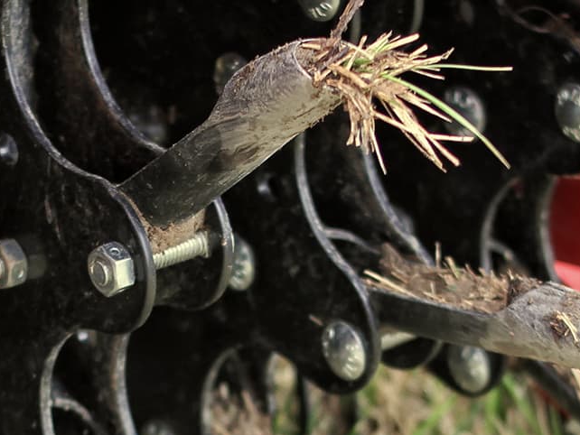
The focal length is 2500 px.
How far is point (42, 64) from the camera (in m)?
0.745
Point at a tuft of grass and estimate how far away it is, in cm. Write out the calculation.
Pixel: (393, 93)
Edges: (306, 41), (507, 163)
Size in pixels = sqrt((507 - 306)^2 + (163 - 41)^2) = 235 px
Physical size ≈ 5.6 cm
Depth = focal length * physical size / size in pixels = 2500 * 5.6 / 235 = 59.6 cm
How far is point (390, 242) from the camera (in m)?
0.810
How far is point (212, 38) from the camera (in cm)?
77.2
